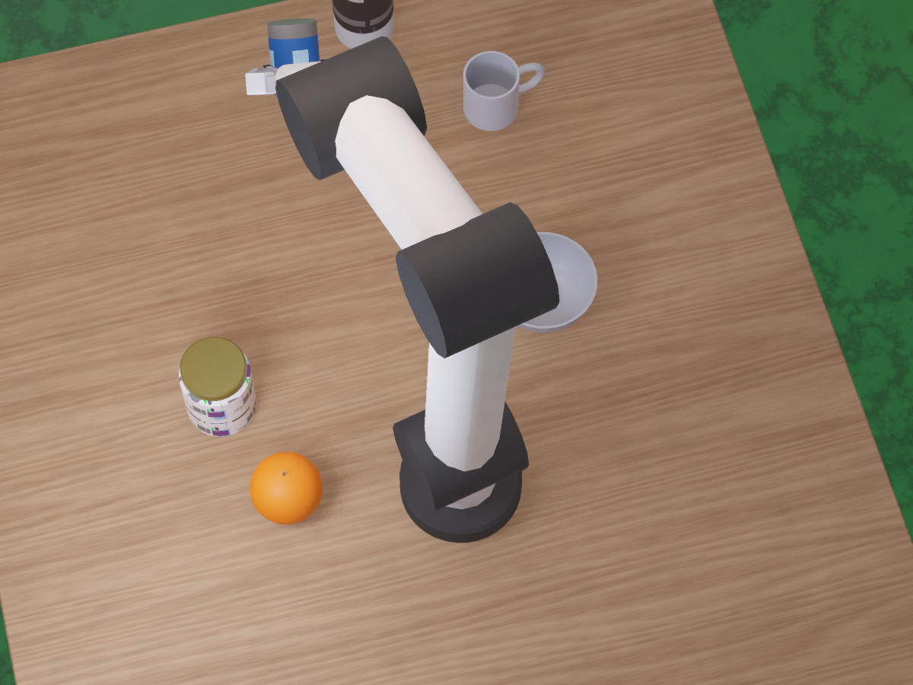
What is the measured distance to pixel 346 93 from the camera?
2.28m

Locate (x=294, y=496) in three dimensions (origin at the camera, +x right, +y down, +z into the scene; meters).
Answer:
(-0.182, 0.173, 2.637)

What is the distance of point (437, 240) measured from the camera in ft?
7.02

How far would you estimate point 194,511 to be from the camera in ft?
8.87

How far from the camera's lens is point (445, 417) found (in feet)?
7.94

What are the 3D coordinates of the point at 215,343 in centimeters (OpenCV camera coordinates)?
(-27.3, 0.1, 267.2)

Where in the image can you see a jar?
[217,387]

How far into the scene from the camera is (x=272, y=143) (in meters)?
2.92

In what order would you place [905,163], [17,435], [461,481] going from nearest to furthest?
[461,481] → [17,435] → [905,163]

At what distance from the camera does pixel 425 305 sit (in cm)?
213.9

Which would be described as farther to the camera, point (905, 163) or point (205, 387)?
point (905, 163)

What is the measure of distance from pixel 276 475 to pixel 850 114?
160.1 centimetres

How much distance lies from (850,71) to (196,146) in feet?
4.67

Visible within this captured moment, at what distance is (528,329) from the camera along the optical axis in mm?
2758

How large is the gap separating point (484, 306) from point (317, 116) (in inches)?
11.36

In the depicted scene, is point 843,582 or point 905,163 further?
point 905,163

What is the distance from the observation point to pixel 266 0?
399.1 centimetres

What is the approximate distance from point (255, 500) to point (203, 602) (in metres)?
0.13
